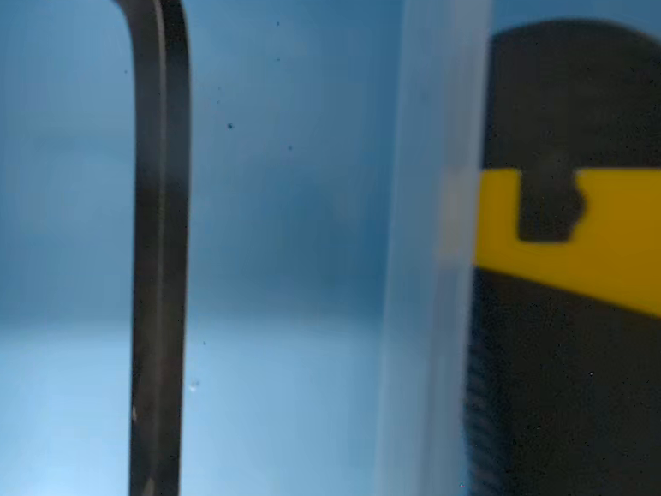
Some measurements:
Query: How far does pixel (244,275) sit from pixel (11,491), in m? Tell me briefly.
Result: 0.091 metres or so.
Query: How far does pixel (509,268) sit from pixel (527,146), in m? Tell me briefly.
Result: 0.017 metres or so.
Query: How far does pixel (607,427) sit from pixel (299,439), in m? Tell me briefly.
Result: 0.098 metres or so.
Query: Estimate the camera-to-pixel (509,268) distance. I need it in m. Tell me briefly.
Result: 0.096 metres from the camera.
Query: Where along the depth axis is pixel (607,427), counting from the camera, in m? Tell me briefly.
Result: I'd estimate 0.100 metres.
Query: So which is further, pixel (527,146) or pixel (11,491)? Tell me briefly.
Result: The more distant is pixel (11,491).
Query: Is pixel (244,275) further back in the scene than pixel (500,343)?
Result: yep
